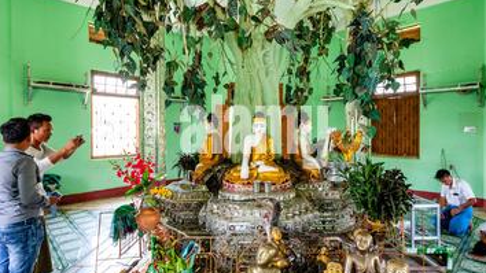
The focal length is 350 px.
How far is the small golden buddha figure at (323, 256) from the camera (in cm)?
179.2
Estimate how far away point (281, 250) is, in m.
1.705
